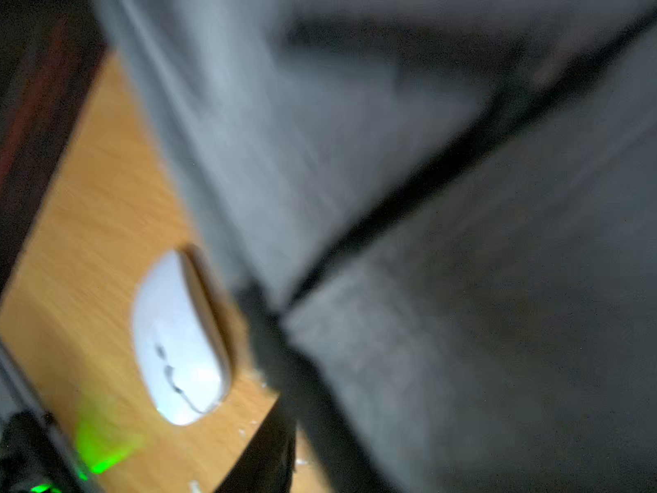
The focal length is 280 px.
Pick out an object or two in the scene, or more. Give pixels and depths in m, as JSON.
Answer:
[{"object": "mouse", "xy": [180, 341], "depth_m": 0.177}]

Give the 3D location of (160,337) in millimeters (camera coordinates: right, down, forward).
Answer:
(-107, 54, 183)

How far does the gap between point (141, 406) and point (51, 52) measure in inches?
17.30

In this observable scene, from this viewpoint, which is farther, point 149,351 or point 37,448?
point 37,448

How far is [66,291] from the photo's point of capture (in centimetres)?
29.5

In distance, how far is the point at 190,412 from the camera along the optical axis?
0.172 m

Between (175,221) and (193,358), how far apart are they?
115 mm

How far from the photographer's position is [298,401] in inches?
3.24

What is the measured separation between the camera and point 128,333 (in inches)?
9.38

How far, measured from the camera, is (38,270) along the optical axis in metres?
0.330

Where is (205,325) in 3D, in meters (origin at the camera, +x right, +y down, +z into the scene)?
(-0.077, 0.046, 0.179)

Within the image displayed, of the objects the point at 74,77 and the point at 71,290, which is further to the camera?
the point at 74,77

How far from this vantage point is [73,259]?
0.301m

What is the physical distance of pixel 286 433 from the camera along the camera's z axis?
0.078 m

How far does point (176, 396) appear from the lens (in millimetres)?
173

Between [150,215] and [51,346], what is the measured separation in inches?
6.59
